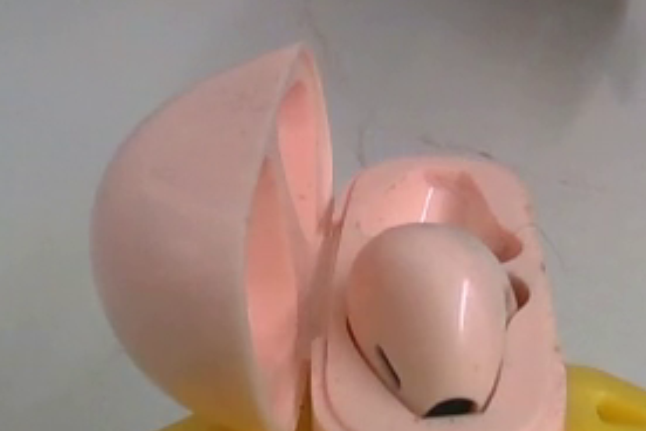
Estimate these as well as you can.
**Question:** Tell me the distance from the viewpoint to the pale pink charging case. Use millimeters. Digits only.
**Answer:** 66

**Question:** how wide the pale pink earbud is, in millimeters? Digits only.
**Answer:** 13

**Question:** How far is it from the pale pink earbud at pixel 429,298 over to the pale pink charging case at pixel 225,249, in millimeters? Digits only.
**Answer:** 16

